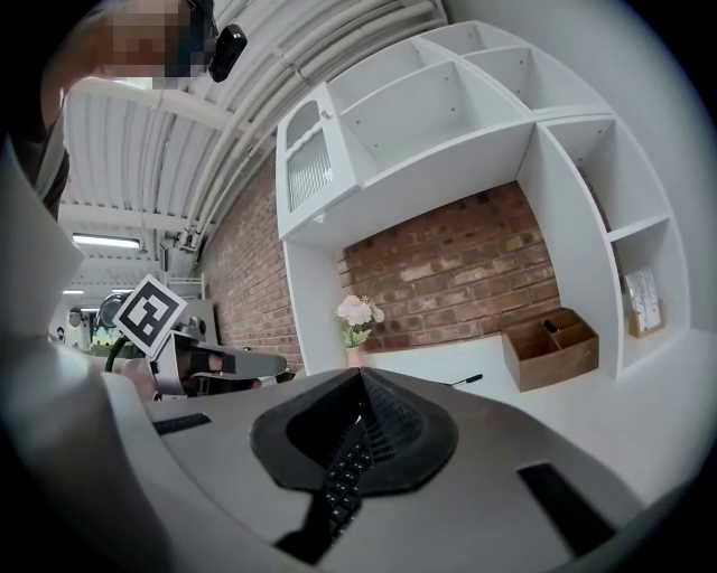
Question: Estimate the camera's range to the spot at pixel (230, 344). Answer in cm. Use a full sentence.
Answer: The distance from the camera to the spot at pixel (230, 344) is 164.8 centimetres.

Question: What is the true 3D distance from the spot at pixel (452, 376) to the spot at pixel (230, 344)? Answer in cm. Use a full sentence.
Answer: Between the spot at pixel (452, 376) and the spot at pixel (230, 344), the distance is 221.3 centimetres.

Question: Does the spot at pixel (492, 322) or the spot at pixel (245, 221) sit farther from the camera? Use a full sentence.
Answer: When the spot at pixel (492, 322) and the spot at pixel (245, 221) are compared by camera distance, the farther is the spot at pixel (245, 221).

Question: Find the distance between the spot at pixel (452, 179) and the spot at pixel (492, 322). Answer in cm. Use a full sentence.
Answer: The distance separating the spot at pixel (452, 179) and the spot at pixel (492, 322) is roughly 45.4 centimetres.

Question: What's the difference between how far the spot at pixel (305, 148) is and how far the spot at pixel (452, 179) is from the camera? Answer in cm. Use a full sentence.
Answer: The front-to-back separation from the spot at pixel (452, 179) back to the spot at pixel (305, 148) is 10.5 centimetres.

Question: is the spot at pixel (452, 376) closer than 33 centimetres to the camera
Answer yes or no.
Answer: no

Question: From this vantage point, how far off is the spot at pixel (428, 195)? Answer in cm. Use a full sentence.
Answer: As far as I can tell, the spot at pixel (428, 195) is 42.3 centimetres from the camera.

